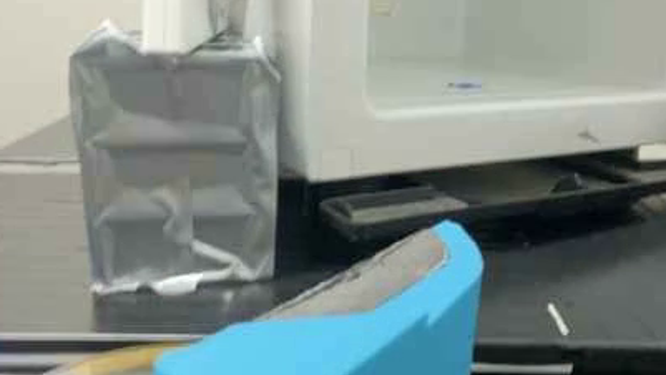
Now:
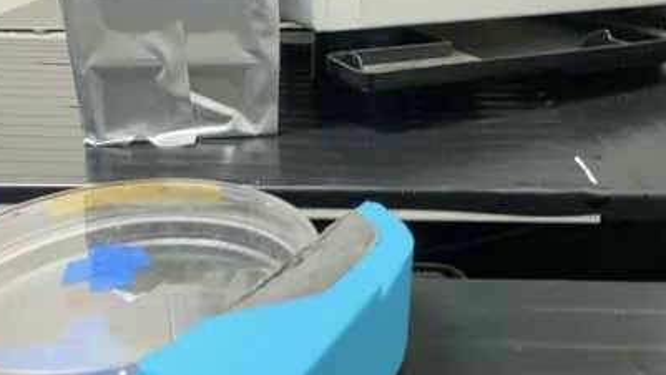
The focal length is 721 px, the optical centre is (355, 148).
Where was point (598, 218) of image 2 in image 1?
[571, 368]
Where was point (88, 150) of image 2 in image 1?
[96, 297]
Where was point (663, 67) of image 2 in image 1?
[631, 207]
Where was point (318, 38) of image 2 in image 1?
[311, 187]
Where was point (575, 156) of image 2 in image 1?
[549, 304]
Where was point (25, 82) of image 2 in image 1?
[35, 222]
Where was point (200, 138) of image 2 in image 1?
[200, 284]
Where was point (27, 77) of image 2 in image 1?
[36, 216]
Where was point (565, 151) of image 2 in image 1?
[539, 298]
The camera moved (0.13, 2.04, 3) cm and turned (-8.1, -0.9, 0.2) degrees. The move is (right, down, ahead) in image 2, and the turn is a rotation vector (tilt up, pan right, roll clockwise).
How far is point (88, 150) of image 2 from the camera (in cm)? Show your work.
Same point in image 1: (96, 297)
Lens distortion: small
With the camera's turn undone = (96, 297) rotated by (8.1, 0.9, -0.2) degrees = (114, 193)
Disparity in y = 193 − 150 = 43 px
Pixels from centre = 193 − 148 = 45 px
Depth = (focal length × move down − pixels from centre × move ahead) ÷ disparity = (721 × 2.04 − 45 × 3) ÷ 43 = (1470.84 − 135) ÷ 43 = 1335.84 ÷ 43 = 31.1 cm
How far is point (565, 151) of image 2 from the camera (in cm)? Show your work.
Same point in image 1: (539, 298)
Lens distortion: small
With the camera's turn undone = (539, 298) rotated by (8.1, 0.9, -0.2) degrees = (548, 194)
Disparity in y = 194 − 151 = 43 px
Pixels from centre = 194 − 148 = 46 px
Depth = (focal length × move down − pixels from centre × move ahead) ÷ disparity = (721 × 2.04 − 46 × 3) ÷ 43 = (1470.84 − 138) ÷ 43 = 1332.84 ÷ 43 = 31.0 cm
